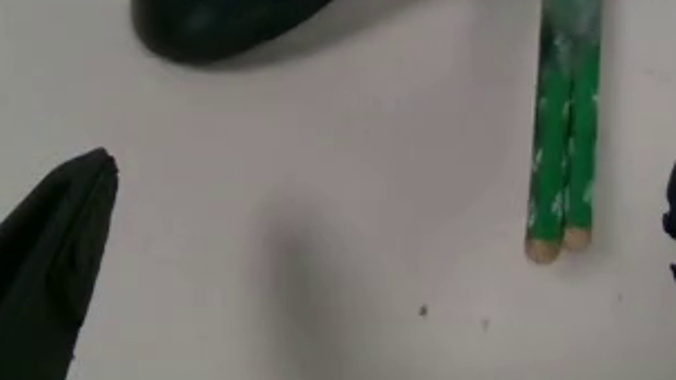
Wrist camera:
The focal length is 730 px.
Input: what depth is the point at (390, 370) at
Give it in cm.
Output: 18.1 cm
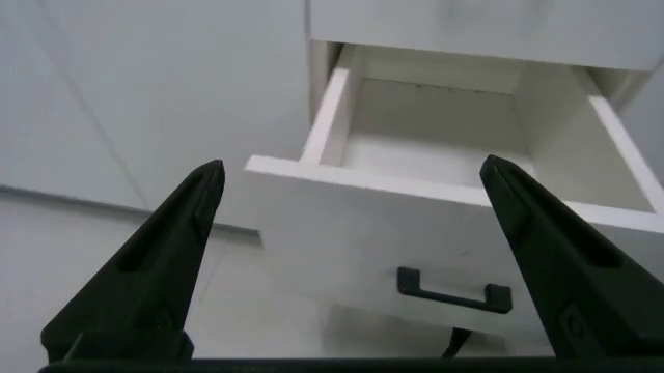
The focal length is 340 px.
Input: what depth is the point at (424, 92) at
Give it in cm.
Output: 62.9 cm
